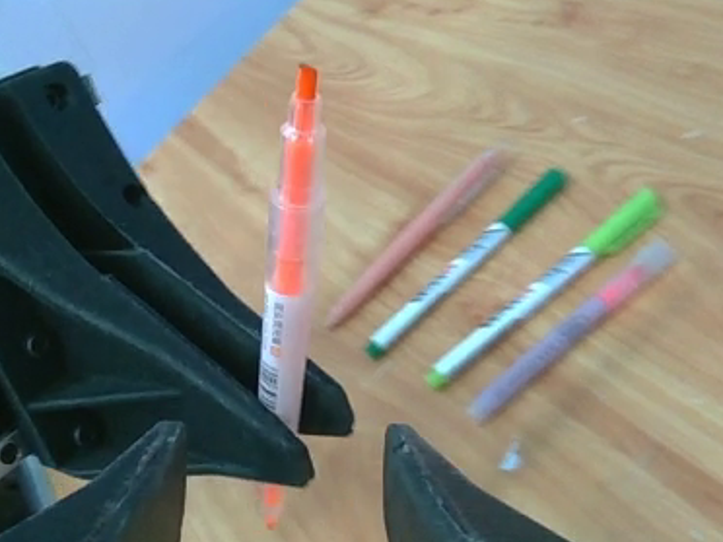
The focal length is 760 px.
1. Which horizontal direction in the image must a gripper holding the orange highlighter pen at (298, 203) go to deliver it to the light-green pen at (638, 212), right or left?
right
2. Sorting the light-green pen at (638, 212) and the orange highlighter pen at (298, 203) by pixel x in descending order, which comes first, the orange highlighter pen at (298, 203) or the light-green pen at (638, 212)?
the light-green pen
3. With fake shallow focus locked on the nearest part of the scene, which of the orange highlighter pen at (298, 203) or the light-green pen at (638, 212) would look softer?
the light-green pen
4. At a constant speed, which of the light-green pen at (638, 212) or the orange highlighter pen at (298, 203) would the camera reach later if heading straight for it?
the light-green pen
